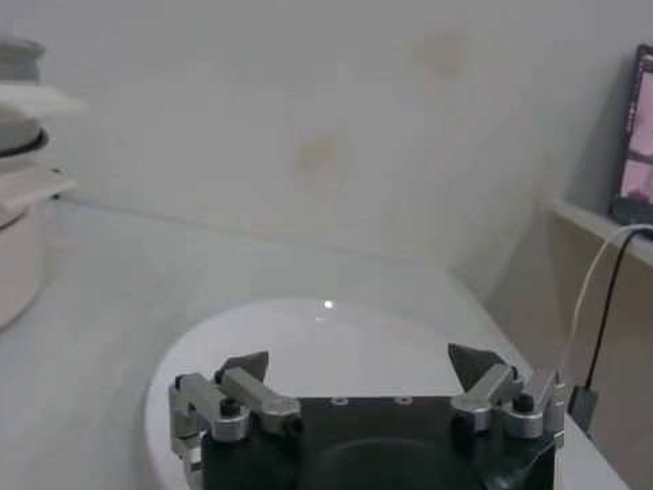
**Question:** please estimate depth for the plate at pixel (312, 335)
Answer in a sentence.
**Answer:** The plate at pixel (312, 335) appears at a camera distance of 45.1 centimeters.

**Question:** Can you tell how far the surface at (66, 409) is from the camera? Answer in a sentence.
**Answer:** Seen from the camera, the surface at (66, 409) lies at a depth of 31.4 centimeters.

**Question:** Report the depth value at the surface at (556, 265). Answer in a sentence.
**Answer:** From the viewpoint of this photo, the surface at (556, 265) is 77.0 centimeters away.

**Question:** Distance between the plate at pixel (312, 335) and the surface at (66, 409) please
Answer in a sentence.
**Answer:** In the real scene, the plate at pixel (312, 335) and the surface at (66, 409) are separated by 21.8 centimeters, point to point.

